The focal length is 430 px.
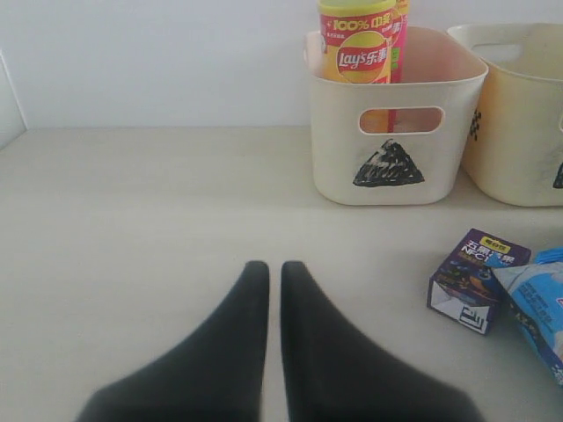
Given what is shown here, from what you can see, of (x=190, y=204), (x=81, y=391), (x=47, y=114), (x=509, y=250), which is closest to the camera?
(x=81, y=391)

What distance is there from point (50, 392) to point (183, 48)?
1.575 ft

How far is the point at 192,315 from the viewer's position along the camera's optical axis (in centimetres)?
36.1

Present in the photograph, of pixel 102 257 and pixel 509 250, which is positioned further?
pixel 102 257

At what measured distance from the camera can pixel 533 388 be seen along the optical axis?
0.294 meters

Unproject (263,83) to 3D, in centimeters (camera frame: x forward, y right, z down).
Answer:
(65.7, -2.5, -16.5)

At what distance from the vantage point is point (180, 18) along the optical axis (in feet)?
2.010

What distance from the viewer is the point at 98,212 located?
500 mm

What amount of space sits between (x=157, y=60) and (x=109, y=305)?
40.1cm

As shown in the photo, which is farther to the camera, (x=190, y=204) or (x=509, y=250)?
(x=190, y=204)

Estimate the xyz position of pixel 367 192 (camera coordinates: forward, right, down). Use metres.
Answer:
(0.471, 0.095, 0.002)

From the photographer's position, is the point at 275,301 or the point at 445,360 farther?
the point at 445,360

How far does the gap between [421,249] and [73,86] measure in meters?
0.564

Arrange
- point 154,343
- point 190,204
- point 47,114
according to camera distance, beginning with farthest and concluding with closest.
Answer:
1. point 47,114
2. point 190,204
3. point 154,343

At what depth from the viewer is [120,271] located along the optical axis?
411 mm

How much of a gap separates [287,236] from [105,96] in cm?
41.4

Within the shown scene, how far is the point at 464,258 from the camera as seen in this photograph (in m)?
0.356

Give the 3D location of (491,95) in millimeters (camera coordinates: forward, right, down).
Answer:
(443, 214, -98)

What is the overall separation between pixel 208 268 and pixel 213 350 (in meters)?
0.345

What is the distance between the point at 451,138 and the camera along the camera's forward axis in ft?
1.432

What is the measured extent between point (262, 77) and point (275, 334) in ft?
1.893

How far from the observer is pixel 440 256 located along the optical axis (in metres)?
0.411

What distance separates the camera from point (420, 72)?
597mm
